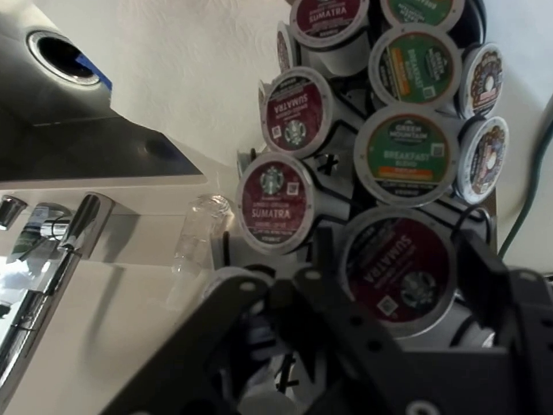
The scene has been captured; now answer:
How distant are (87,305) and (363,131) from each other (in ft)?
2.664

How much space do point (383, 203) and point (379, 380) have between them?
120 mm

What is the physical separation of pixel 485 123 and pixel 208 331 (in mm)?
172

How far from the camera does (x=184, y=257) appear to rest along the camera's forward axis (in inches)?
27.37

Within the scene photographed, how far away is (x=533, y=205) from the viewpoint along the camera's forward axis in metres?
0.482

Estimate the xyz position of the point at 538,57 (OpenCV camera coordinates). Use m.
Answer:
(0.202, -0.116, 0.310)

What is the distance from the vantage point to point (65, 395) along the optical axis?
803 mm

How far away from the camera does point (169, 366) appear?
9.0 centimetres

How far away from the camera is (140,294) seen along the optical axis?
0.805 meters

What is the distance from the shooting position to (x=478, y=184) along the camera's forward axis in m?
0.212

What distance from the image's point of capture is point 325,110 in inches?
7.76

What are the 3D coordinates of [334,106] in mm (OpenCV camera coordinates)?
(28, -48, 197)

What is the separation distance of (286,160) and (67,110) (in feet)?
2.636

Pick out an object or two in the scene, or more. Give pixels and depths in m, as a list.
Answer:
- dark red Sumatra coffee pod (398, 268): 0.162 m
- sink faucet (41, 311): 0.557 m

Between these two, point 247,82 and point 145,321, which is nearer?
point 247,82

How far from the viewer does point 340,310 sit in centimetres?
9.9

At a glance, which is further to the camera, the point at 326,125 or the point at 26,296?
the point at 26,296

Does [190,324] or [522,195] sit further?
[522,195]
